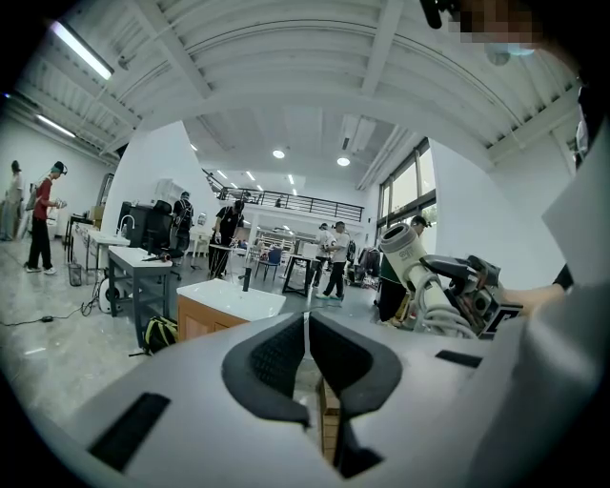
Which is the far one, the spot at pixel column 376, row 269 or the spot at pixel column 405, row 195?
The spot at pixel column 376, row 269 is further away.
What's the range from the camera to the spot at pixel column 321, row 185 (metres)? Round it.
About 6.9 meters.
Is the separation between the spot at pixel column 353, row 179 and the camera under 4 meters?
Nope
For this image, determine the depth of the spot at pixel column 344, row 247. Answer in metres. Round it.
Looks like 2.8 meters.
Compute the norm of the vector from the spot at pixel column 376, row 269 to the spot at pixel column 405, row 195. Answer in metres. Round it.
approx 2.5 meters
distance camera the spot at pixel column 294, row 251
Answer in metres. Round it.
Close to 4.4 meters.
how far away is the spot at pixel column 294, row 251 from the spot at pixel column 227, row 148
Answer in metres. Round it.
About 7.0 meters, straight-line.
